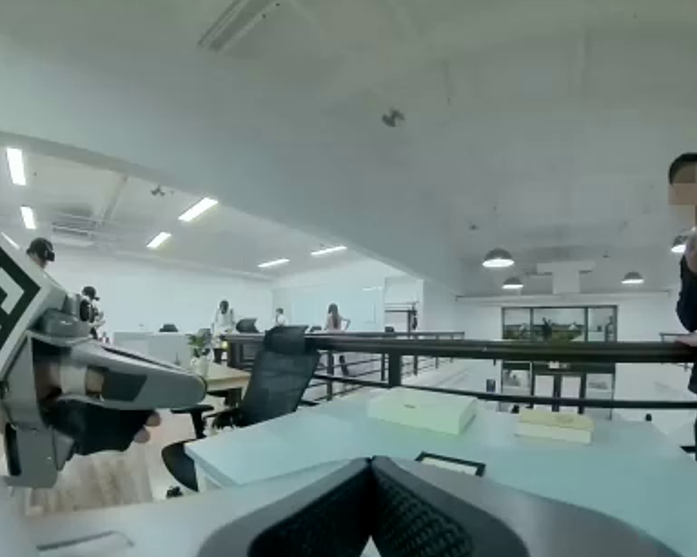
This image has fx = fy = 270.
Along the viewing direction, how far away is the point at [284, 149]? The distance from the camera to the point at [284, 149] is 8.2 feet.
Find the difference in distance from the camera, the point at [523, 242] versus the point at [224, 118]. The front-to-back separation from the point at [224, 118] back to the point at [523, 242] is 10.3 feet.
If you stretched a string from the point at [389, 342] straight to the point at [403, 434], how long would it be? The direct distance between the point at [389, 342] and the point at [403, 434] works out to 2.0 feet.
